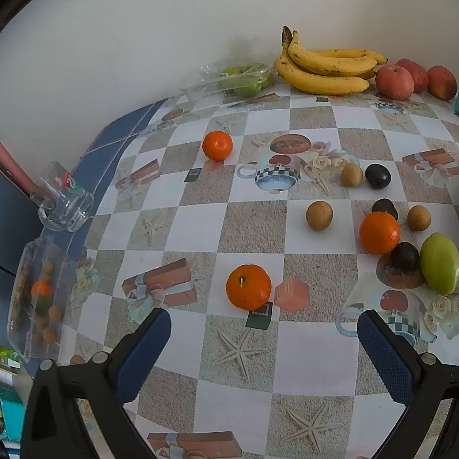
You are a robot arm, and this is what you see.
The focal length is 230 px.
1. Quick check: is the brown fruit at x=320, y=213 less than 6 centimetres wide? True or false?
True
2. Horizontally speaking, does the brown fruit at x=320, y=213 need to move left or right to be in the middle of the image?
Left
